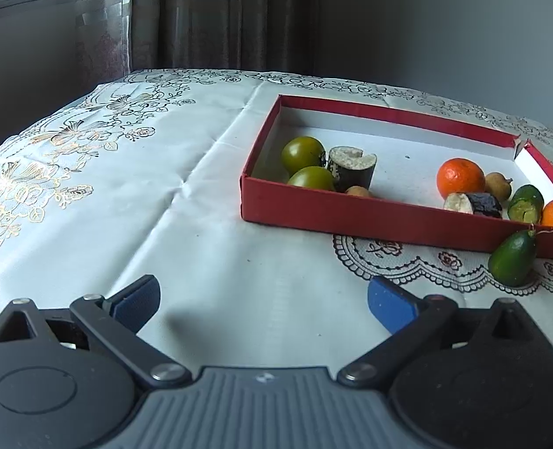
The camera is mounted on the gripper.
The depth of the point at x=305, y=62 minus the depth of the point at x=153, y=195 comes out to 96.3 centimetres.
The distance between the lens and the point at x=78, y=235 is 19.0 centimetres.
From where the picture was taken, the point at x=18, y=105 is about 53.1 centimetres away.
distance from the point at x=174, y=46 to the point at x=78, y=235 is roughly 59.2 centimetres
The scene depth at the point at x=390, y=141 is 33.1 centimetres.
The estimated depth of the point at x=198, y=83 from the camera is 46.6 centimetres.
